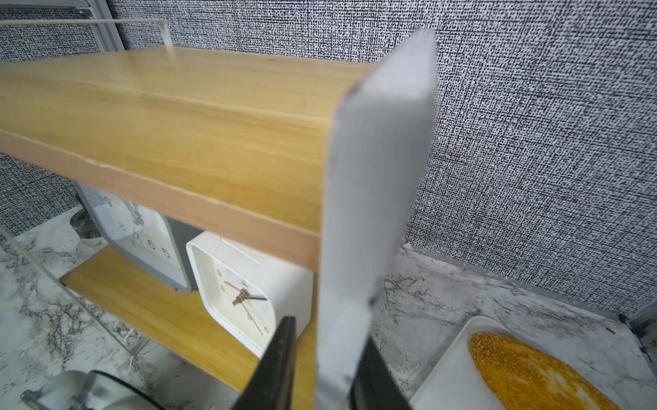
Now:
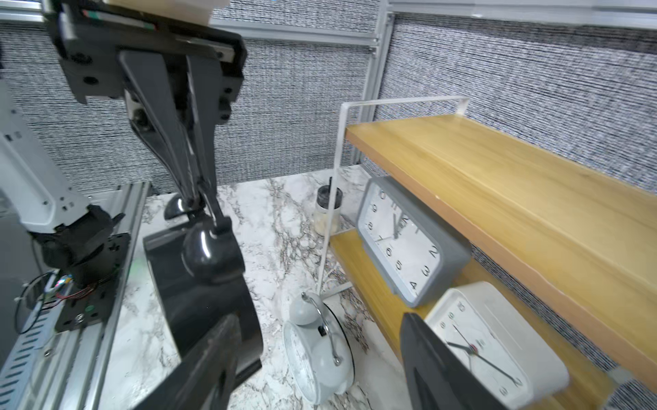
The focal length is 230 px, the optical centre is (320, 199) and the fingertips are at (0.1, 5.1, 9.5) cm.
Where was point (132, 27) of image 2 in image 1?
out of view
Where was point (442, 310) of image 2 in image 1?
[208, 273]
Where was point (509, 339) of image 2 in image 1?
[245, 258]
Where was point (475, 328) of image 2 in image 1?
[231, 270]
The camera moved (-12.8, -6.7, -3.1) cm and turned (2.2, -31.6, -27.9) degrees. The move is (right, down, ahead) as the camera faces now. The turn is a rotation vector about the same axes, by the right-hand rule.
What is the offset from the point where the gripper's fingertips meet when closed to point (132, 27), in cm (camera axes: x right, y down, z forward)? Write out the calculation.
Match in image 1: out of view, so can't triangulate
Depth ≈ 12.4 cm
Right of the camera ≈ -10.2 cm
Down from the camera ≈ -8.6 cm
From the fingertips = (right, down, depth) - fingertips = (-10.2, -8.6, 12.4) - (0.1, 5.1, 9.5) = (-10.3, -13.7, 2.9) cm
Would the fingertips close on that exact spot? no
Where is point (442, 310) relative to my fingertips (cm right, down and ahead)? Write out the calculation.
Match in image 1: (208, 273)
Lens distortion: small
Without the rotation = (208, 273) rotated by (-2.2, 31.6, 27.9) degrees = (317, 247)
Shift in x = 317 - 442 = -125 px
Pixels from centre = 317 - 320 = -3 px
Depth = (focal length * move right - pixels from centre * move ahead) / shift = (230 * (-12.8) - (-3) * (-3.1)) / (-125) = (-2944 - 9.3) / (-125) = -2953.3 / (-125) = 23.6 cm
Right of the camera ≈ 12.6 cm
Down from the camera ≈ 10.7 cm
From the fingertips = (right, down, depth) - fingertips = (12.6, 10.7, 23.6) - (0.1, 5.1, 9.5) = (12.5, 5.6, 14.1) cm
Would the fingertips close on that exact spot? no
